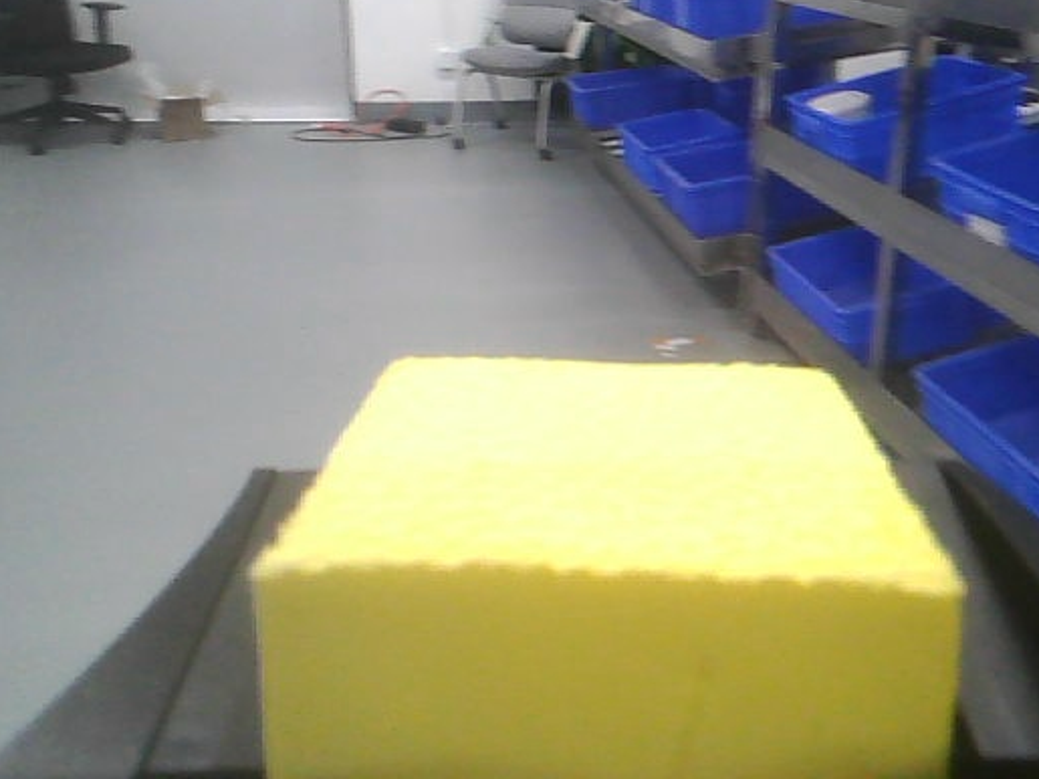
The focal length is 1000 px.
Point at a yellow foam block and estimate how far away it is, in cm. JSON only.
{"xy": [608, 560], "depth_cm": 7.0}
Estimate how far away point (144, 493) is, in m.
1.873
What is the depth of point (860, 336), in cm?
221.7
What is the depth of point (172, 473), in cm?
195.5
